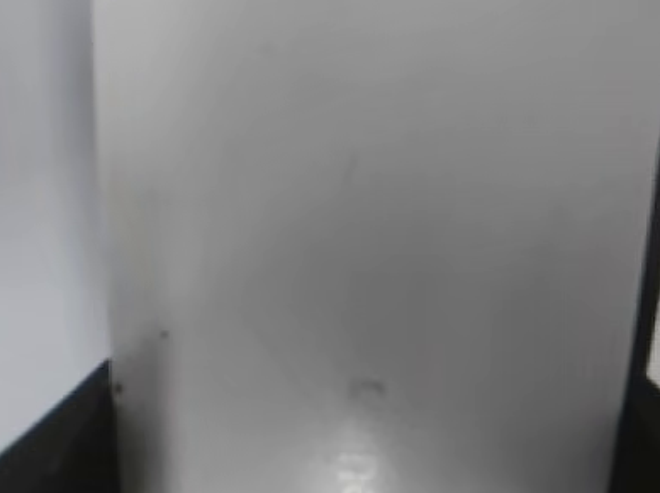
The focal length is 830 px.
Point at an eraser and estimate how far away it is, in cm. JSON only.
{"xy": [379, 195], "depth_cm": 8.9}
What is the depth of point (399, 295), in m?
0.09
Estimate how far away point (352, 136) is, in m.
0.09
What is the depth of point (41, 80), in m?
0.13
